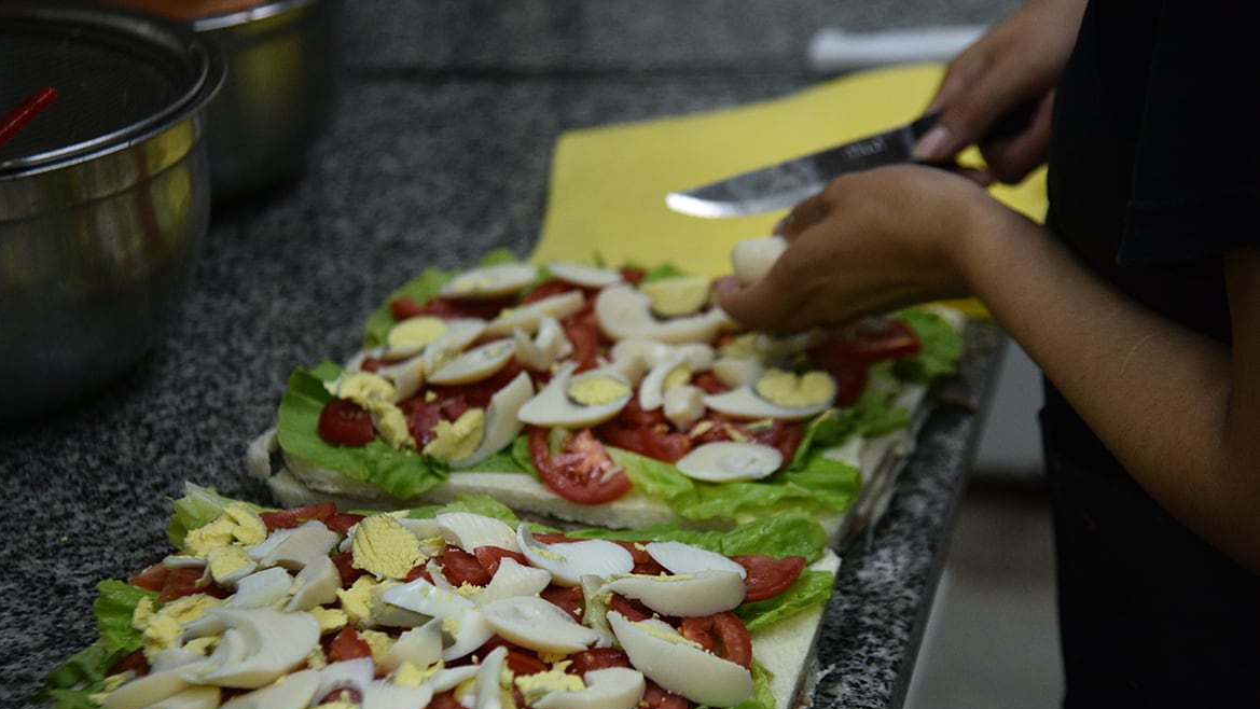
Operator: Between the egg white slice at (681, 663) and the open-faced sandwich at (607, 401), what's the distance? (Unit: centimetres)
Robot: 20.1 centimetres
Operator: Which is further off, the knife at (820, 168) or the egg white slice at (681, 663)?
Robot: the knife
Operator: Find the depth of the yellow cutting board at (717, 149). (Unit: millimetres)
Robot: 1188 millimetres
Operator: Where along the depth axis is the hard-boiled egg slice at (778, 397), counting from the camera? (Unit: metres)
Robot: 0.902 metres
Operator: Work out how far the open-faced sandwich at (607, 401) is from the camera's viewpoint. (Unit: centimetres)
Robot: 89.3 centimetres
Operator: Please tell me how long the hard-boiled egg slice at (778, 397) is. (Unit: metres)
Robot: 0.059 metres
